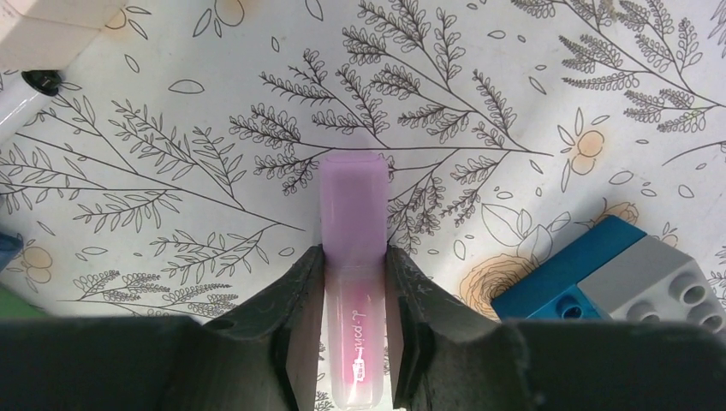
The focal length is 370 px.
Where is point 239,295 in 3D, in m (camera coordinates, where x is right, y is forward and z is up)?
(-0.053, 0.155, -0.037)

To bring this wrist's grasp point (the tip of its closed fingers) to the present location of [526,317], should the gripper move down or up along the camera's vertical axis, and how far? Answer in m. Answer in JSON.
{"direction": "down", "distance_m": 0.026}

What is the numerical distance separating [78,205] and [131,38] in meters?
0.07

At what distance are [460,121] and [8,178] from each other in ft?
0.54

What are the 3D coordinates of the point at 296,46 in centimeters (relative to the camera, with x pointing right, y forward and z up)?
(-2.3, 12.3, 5.4)

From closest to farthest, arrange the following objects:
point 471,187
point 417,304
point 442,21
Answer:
point 417,304
point 442,21
point 471,187

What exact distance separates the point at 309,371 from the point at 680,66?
6.53 inches

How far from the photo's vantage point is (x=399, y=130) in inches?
5.32

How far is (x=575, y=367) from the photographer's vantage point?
0.03 meters

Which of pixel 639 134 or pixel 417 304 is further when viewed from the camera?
pixel 639 134

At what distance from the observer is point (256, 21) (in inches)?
4.69

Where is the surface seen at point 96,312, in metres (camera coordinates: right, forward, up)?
(-0.113, 0.154, -0.044)

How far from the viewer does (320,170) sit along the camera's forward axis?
0.428 ft

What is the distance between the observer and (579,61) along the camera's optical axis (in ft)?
0.43

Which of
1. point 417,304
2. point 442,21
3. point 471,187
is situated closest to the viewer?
point 417,304

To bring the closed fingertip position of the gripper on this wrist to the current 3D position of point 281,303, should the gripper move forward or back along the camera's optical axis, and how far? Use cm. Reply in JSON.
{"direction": "back", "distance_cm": 6.2}

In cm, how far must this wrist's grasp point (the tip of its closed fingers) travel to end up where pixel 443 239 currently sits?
3.5

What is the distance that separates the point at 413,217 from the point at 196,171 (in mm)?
84

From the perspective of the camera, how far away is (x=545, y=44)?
0.419 feet

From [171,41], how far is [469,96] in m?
0.10

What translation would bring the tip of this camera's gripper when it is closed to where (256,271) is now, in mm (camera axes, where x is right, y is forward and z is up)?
(-43, 2, -7)

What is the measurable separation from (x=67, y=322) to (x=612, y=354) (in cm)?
5.0

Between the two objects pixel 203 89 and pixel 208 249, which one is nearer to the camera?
pixel 203 89

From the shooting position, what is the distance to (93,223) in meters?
0.14

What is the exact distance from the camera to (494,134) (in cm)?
13.8

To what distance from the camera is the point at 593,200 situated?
0.494 ft
